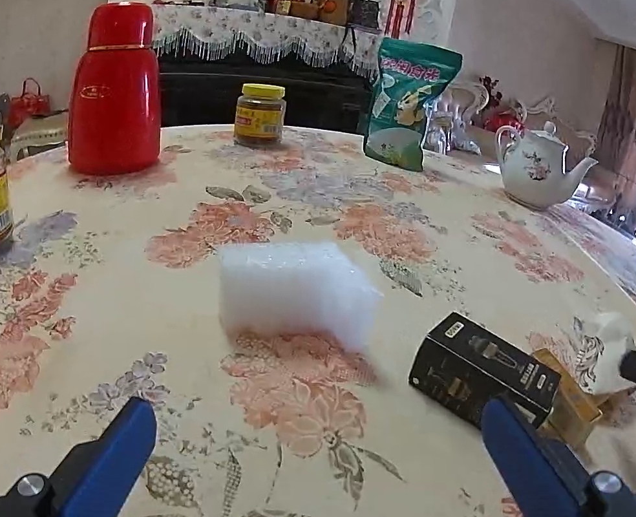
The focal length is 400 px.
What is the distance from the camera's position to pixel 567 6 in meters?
3.340

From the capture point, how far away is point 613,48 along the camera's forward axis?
3.864m

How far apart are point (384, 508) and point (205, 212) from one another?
0.335 metres

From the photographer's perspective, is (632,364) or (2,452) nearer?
(2,452)

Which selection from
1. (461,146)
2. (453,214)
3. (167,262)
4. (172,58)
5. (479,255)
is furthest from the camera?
(461,146)

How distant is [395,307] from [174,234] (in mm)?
208

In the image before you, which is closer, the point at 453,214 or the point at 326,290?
the point at 326,290

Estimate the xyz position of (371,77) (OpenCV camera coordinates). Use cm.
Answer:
(37.0, -128.2, 258.8)

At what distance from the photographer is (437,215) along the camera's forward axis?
0.520 metres

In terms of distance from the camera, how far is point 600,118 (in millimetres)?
4388

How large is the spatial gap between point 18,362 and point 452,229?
0.474 m

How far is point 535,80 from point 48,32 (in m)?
4.958

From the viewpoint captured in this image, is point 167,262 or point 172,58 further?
point 172,58

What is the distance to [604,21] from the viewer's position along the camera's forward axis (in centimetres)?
332.9

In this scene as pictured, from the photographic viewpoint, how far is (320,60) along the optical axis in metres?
2.375

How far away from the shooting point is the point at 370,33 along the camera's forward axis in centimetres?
241.3

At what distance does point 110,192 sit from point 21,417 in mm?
321

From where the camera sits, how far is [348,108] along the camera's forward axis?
8.584ft

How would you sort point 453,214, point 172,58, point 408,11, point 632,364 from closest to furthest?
1. point 632,364
2. point 453,214
3. point 172,58
4. point 408,11

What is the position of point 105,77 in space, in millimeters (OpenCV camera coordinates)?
(-268, -236, 419)

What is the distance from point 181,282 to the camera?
0.288 metres

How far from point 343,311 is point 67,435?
175 mm

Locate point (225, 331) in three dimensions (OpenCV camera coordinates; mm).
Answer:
(-59, 46, 248)
